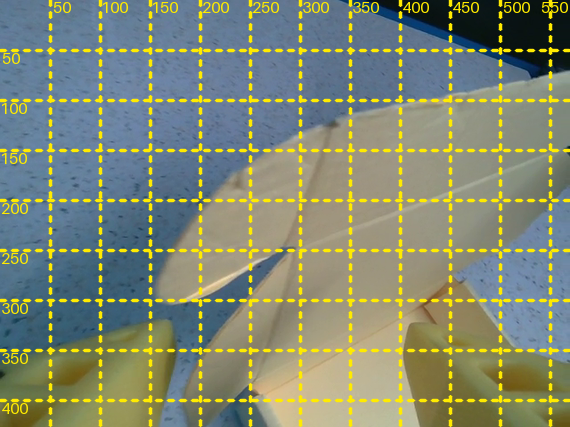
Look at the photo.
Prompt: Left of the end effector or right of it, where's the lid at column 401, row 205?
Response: Right.

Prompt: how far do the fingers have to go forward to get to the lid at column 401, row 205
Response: 19 mm.

